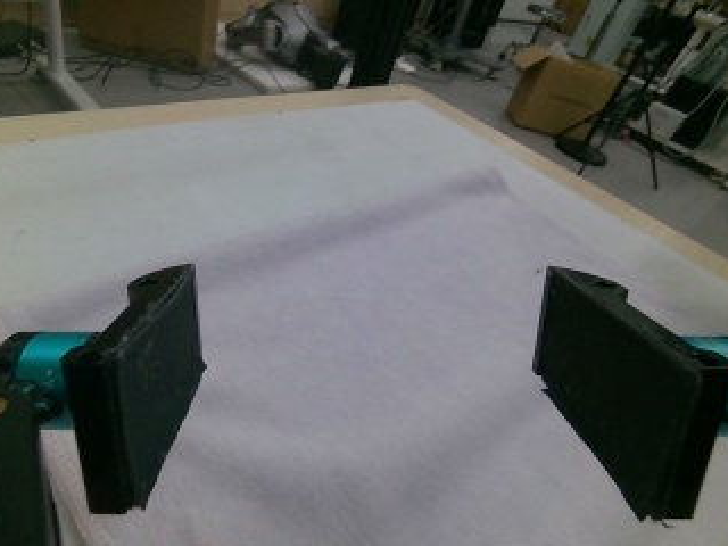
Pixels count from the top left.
### What is the distance between the camera and the surface at (x=492, y=46), in m?
It's roughly 4.01 meters from the lens.

### Distance of the surface at (x=565, y=89) relative to the surface at (x=319, y=58), in m?
About 1.29 meters apart.

### Would the surface at (x=658, y=112) be more than 1 meter from the camera in this shot? Reply YES or NO.
YES

### Checking: how far is the surface at (x=608, y=230) from my camera right now, in m?
0.43 meters or so.

### Guess how far the surface at (x=94, y=260) is from the lens. In m, please.
About 0.23 meters.

### Check whether the surface at (x=565, y=89) lies at a greater depth than the surface at (x=319, y=58). Reply YES or NO.
YES

### Can you tell how far the surface at (x=308, y=58) is from the camera, in m?
Looks like 2.30 meters.

### how far is the surface at (x=308, y=58) from the surface at (x=94, y=260) in real life
In m, please.
It comes to 2.30 meters.

